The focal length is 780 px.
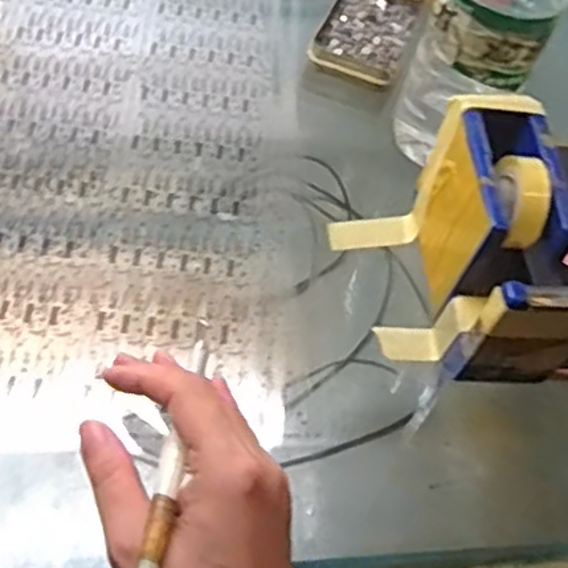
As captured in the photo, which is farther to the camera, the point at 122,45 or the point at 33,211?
the point at 122,45

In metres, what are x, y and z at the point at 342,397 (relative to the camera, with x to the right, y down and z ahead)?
(0.044, 0.088, 0.597)

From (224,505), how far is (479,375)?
6.82 inches

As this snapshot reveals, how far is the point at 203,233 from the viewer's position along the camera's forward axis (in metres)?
0.45

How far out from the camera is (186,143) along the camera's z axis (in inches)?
19.09

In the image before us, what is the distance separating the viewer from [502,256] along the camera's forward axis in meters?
0.39

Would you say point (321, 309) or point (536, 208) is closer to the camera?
point (536, 208)

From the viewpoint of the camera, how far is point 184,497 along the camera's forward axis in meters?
0.29

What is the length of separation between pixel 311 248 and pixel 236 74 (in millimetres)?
180

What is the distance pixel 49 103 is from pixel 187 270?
0.15 m

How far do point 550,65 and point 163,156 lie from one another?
43.2 cm

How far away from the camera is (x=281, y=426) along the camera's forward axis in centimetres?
55.6

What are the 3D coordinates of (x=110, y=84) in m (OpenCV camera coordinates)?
(-0.114, -0.130, 0.508)

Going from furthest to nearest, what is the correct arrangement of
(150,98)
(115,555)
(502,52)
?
(150,98), (502,52), (115,555)

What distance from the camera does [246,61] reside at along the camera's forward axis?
53.7 cm

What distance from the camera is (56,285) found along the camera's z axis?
16.14 inches

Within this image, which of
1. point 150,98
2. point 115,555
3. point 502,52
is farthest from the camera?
point 150,98

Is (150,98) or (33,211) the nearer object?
(33,211)

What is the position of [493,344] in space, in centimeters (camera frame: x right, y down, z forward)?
(9.9, 2.9, 37.5)

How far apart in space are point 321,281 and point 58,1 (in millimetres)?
290

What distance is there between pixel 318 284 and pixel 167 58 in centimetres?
22.0

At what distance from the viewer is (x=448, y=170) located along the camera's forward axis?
42.0cm

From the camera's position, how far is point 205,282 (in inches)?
16.72
